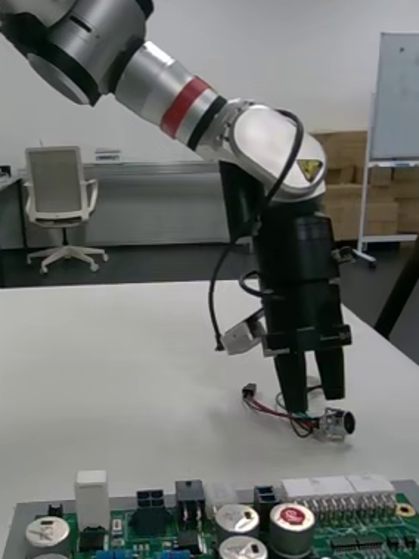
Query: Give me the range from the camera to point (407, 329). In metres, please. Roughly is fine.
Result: 3.3 m
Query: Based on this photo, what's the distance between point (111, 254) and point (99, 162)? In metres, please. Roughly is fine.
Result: 0.8 m
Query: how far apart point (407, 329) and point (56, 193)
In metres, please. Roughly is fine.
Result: 2.7 m
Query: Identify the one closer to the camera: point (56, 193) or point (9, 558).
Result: point (9, 558)
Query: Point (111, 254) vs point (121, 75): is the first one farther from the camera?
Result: yes
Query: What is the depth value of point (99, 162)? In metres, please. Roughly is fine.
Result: 5.0 m
